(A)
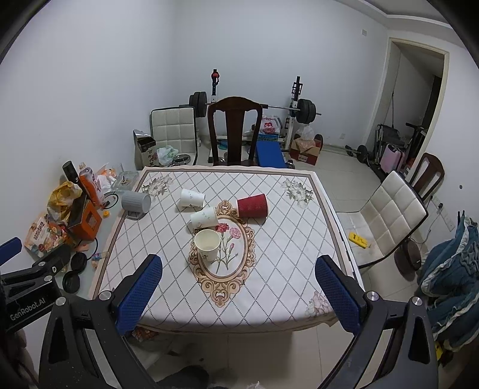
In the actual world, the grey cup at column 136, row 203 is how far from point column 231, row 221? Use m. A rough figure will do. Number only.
0.37
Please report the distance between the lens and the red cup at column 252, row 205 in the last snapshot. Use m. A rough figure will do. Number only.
0.65
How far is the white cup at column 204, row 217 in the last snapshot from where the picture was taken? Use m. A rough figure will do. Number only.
0.61
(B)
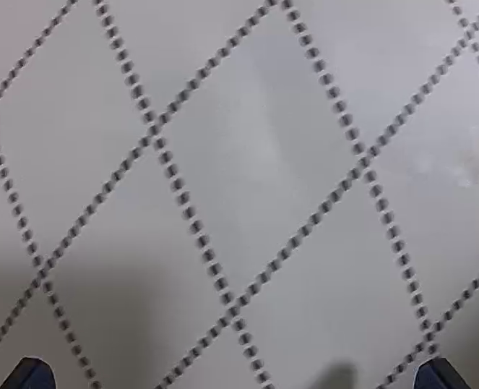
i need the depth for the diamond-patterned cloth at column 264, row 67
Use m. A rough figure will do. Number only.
0.14
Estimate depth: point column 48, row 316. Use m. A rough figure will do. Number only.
0.14
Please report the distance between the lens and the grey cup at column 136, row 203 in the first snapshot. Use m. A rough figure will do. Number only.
0.63
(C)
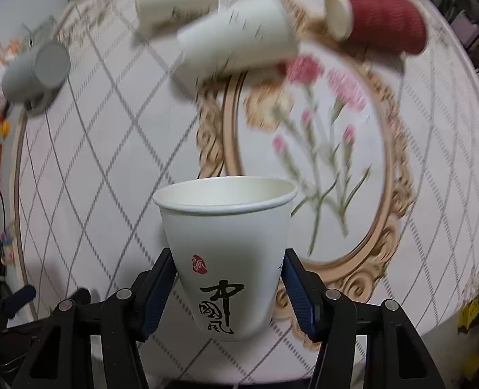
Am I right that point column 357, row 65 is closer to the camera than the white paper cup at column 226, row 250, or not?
No.
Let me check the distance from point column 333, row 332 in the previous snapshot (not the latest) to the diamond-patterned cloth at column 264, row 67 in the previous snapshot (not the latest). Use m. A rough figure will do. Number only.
0.09
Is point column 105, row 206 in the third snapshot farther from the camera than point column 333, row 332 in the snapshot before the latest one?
Yes.
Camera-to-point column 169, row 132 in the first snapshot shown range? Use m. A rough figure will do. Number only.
1.47
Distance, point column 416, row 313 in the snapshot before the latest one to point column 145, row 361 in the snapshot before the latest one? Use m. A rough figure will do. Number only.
0.09
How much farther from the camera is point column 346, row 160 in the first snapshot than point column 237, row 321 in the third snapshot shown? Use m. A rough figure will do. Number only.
2.46
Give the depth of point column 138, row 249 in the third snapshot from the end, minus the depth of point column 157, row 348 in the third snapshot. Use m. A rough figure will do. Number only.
0.39
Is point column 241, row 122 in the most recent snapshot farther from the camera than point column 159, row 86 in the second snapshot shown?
Yes.
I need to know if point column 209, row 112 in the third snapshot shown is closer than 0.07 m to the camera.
No.
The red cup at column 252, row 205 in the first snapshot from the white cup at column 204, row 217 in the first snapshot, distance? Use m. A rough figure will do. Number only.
0.17
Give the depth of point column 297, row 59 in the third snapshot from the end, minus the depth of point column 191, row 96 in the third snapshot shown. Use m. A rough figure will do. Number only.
1.55
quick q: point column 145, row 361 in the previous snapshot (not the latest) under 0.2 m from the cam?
Yes.
